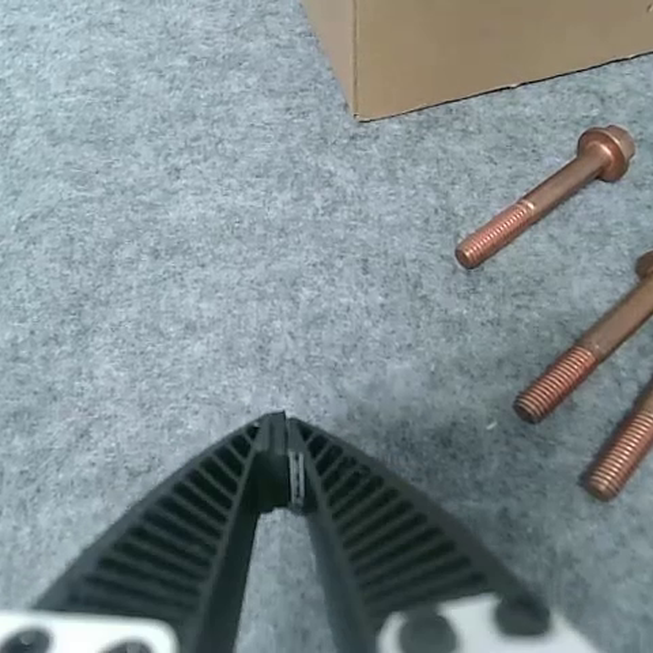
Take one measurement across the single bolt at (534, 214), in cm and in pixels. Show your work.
True span ≈ 7.0 cm
Edge pixels: (475, 267), (626, 133)
Apparent span = √((626 - 475)² + (267 - 133)²) = 202 px
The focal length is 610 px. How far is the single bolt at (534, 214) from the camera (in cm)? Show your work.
Depth = focal length · true span / apparent span = 610 · 7.0 / 202 = 21.1 cm
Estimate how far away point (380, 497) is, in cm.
10.2
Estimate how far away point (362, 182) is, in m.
0.230
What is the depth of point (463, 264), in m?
0.209
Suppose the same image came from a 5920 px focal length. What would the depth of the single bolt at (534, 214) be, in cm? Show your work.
Depth = focal length · true span / apparent span = 5920 · 7.0 / 202 = 205.1 cm
